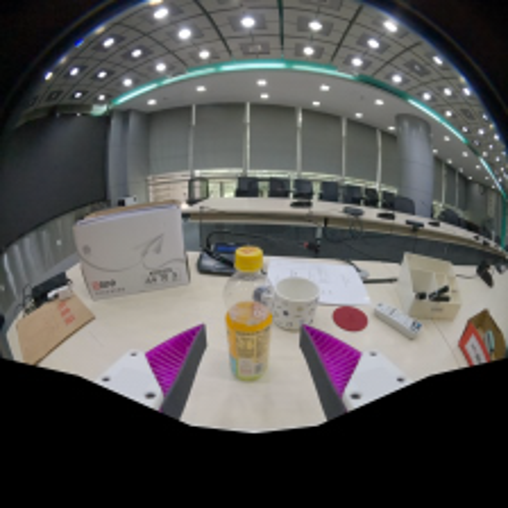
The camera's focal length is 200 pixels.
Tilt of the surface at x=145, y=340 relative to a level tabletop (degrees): 0
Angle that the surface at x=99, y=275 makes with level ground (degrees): 88
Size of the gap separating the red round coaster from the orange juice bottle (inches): 8
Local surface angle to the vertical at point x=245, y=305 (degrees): 6
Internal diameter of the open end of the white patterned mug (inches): 3
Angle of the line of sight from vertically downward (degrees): 67
